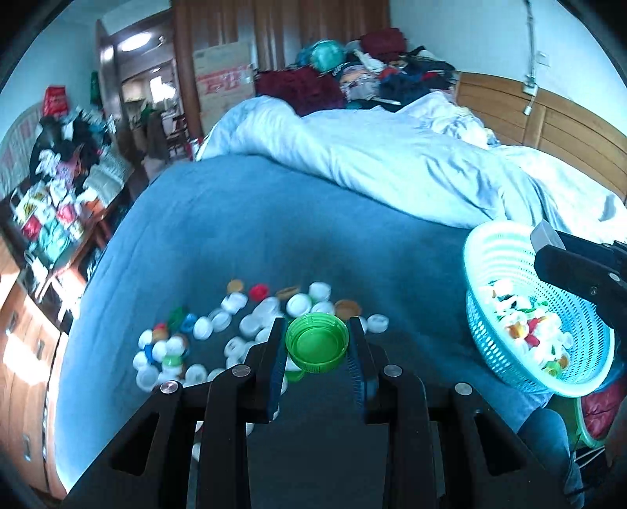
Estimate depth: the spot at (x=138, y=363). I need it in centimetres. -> Approximately 27.4 centimetres.
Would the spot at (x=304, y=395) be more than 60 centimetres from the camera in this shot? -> No.
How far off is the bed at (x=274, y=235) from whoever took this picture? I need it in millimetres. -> Looks like 530 millimetres.
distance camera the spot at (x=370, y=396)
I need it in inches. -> The spot at (x=370, y=396) sits about 2.8 inches away.
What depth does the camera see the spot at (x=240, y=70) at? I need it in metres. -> I'd estimate 1.171 metres.
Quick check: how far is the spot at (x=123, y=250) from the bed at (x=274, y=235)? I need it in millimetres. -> Around 446 millimetres.
